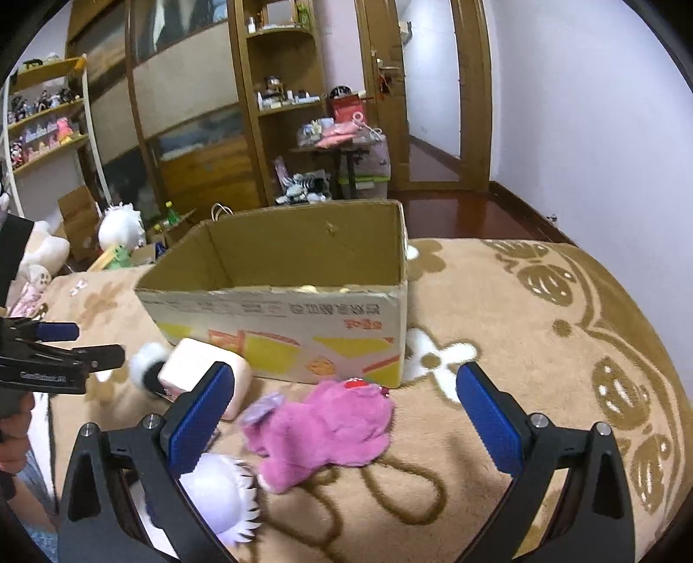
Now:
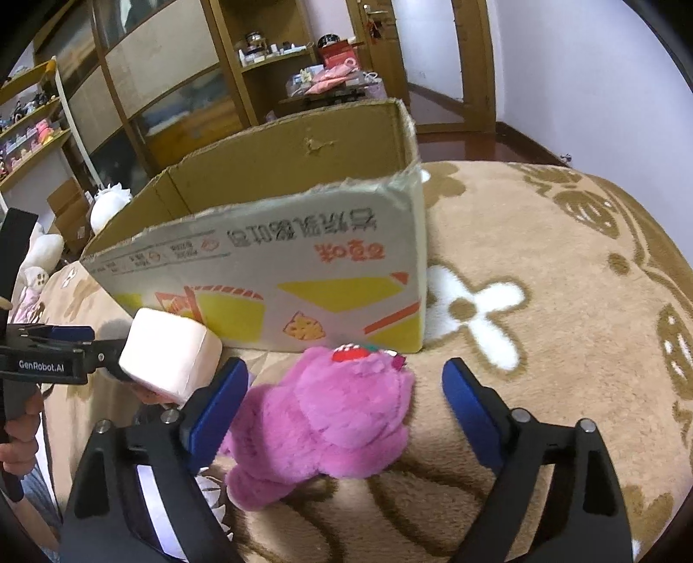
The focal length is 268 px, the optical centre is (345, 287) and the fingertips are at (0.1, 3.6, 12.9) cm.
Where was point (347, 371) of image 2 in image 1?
[354, 393]
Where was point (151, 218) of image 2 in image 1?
[190, 262]
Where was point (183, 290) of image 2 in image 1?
[236, 332]
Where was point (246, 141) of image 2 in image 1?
[279, 216]
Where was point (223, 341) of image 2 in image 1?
[254, 371]
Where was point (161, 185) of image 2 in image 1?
[200, 236]
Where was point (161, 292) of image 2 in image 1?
[214, 330]
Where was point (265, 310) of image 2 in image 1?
[299, 352]
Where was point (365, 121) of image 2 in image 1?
[373, 217]
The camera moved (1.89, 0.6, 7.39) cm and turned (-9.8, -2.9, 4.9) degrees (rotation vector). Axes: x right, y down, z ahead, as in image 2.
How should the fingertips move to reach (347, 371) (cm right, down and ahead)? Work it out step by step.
Match in image 1: (354, 393)
Lens distortion: too large to triangulate
Estimated depth: about 10.4 cm
Right of the camera = (x - centre x) * depth / focal length = (347 - 345) * 10.4 / 268 = 0.1 cm
Down from the camera = (y - centre y) * depth / focal length = (371 - 287) * 10.4 / 268 = 3.3 cm
Offset = (right, down, depth) - fingertips = (0.1, 3.3, 10.4) - (0.1, 3.6, 12.9) = (0.0, -0.3, -2.5) cm
Between the fingers? yes
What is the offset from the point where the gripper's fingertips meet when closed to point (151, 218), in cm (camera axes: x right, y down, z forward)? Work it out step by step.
Match in image 1: (190, 262)
Lens distortion: too large to triangulate
Estimated depth: about 20.9 cm
Right of the camera: about -19.3 cm
Down from the camera: about -6.9 cm
Offset = (right, down, depth) - fingertips = (-19.3, -6.9, 20.9) - (0.1, 3.6, 12.9) = (-19.4, -10.5, 8.0) cm
Between the fingers? no
